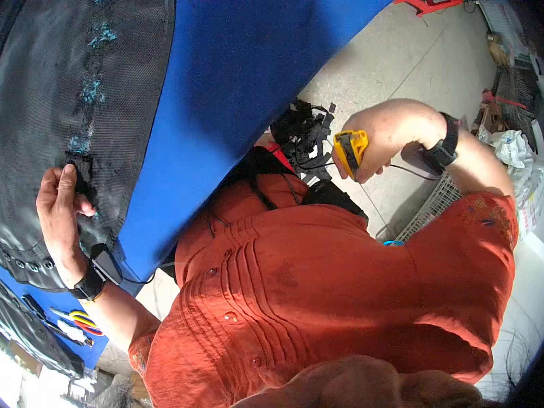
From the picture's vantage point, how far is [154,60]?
168 millimetres

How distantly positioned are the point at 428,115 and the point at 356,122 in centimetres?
9.4

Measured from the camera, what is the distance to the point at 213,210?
328 millimetres

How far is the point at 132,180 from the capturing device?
0.220 metres

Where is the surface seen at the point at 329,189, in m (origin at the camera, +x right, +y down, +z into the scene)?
(0.118, -0.029, 0.421)

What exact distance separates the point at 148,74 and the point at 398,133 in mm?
289

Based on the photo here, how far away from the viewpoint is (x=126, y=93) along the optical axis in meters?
0.175

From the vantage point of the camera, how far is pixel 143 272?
0.298 metres

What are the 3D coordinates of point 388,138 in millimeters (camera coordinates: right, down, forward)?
(131, -71, 198)

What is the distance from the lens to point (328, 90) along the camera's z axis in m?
0.920

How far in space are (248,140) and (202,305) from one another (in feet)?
0.661

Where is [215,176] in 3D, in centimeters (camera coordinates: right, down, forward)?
(-7.4, -3.6, 26.6)

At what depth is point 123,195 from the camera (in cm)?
22.5

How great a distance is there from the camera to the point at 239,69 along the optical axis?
0.686ft

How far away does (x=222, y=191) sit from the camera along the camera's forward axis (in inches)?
13.49
